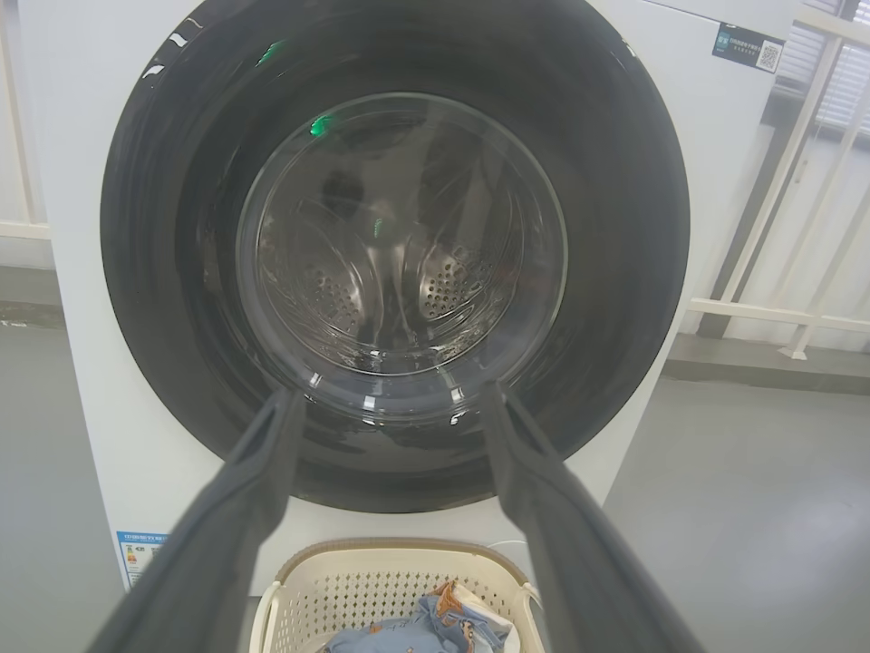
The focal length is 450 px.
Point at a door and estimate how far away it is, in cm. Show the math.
Position in the image: (604, 271)
Endpoints: (103, 256), (686, 256)
Apparent size = 686 − 103 = 583 px
Actual size ≈ 46.3 cm
Distance = focal length × actual size ÷ apparent size = 450 × 46.3 ÷ 583 = 35.7 cm
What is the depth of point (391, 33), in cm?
29.9
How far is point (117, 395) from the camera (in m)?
0.418
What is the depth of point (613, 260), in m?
0.374
